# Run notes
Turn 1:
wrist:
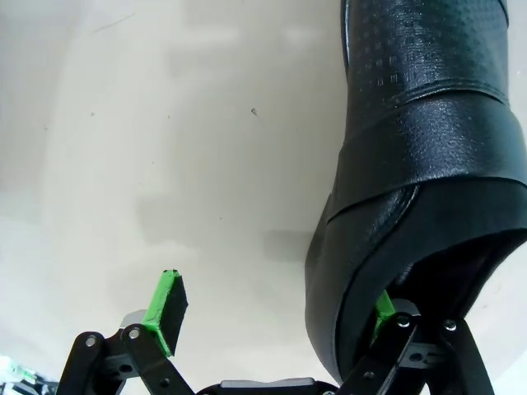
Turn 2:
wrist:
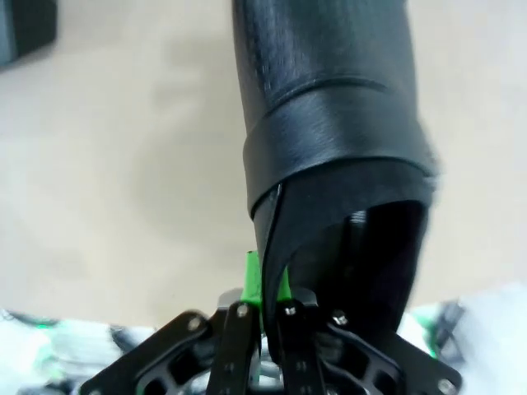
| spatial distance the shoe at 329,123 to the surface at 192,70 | 6 inches |
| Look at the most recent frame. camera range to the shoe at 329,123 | 3 inches |
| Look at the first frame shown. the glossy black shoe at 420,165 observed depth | 3 inches |
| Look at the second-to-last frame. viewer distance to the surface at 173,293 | 5 inches |
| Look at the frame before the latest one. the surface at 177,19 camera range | 5 inches |
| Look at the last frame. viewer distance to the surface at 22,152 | 8 inches |
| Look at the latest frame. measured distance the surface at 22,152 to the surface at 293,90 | 10 inches |
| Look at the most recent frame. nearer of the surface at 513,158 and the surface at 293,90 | The surface at 293,90 |
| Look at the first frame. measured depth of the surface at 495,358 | 11 inches |
